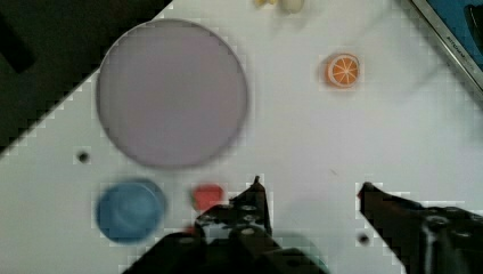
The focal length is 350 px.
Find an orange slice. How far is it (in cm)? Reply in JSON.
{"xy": [343, 70], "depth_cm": 59.4}
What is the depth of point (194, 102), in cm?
58.2
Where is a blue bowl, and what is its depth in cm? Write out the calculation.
Location: (130, 209)
Endpoints: (96, 211), (165, 211)
Apparent size = 165 - 96 = 69 px
Physical size ≈ 11.0 cm
Distance from the camera = focal length * physical size / apparent size = 350 * 11.0 / 69 = 55.8 cm
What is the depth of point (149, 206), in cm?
57.9
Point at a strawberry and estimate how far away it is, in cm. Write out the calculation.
Location: (206, 194)
Endpoints: (193, 202), (221, 188)
Apparent size = sqrt((221 - 193)^2 + (202 - 188)^2) = 31 px
Physical size ≈ 5.2 cm
Distance from the camera = focal length * physical size / apparent size = 350 * 5.2 / 31 = 58.7 cm
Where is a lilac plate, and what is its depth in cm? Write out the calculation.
Location: (172, 91)
Endpoints: (97, 93), (247, 93)
Apparent size = 247 - 97 = 150 px
Physical size ≈ 24.4 cm
Distance from the camera = focal length * physical size / apparent size = 350 * 24.4 / 150 = 56.9 cm
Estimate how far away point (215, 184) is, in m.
0.59
